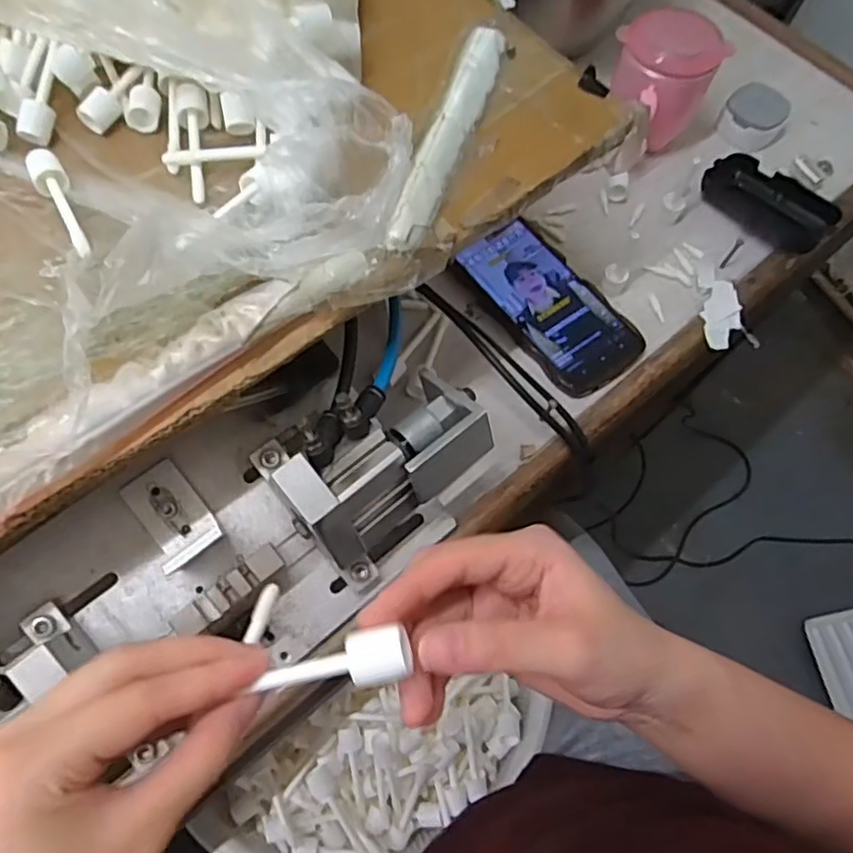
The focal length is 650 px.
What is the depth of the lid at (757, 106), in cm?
59.2
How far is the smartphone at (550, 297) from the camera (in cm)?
52.4
